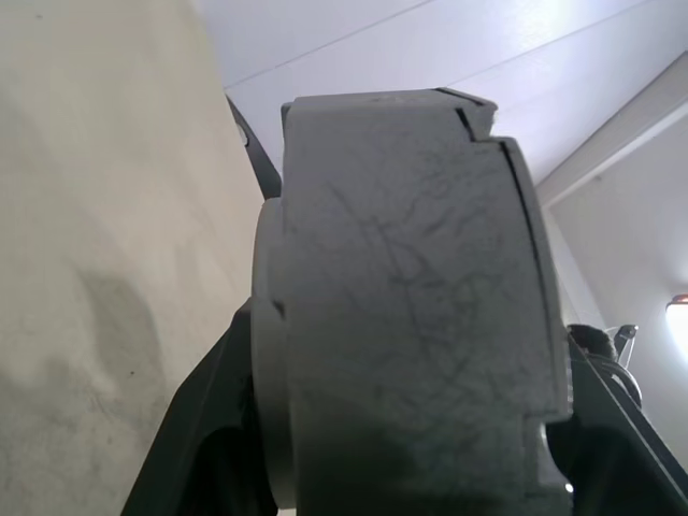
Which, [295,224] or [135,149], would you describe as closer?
[295,224]

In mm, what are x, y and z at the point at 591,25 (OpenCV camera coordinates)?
(655, -636, 1103)

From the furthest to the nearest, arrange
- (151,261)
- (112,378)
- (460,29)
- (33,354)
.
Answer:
(460,29), (151,261), (112,378), (33,354)

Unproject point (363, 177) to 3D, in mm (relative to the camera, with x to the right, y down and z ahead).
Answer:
(3, -13, 64)

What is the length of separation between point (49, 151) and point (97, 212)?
36 millimetres

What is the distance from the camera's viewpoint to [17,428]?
0.441 ft

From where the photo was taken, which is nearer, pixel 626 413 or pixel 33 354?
pixel 626 413

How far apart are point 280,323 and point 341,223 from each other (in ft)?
0.061

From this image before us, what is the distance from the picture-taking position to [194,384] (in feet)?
0.227

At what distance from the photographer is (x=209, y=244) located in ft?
1.192

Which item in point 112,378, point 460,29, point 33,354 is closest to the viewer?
point 33,354

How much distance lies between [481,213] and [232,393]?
0.047 m

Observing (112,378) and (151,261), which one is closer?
(112,378)

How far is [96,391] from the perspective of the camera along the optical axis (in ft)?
0.566

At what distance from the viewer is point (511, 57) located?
1153 millimetres

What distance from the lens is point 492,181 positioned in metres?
0.064

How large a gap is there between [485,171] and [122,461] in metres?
0.182

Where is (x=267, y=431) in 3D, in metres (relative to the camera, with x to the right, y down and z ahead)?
(-0.012, 0.025, 0.064)

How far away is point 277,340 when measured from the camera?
65mm

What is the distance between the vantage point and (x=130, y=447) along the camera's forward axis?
17.9 cm

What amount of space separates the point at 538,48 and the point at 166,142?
3.743 ft

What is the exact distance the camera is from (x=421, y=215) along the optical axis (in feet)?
0.203

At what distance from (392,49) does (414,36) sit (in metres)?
0.057
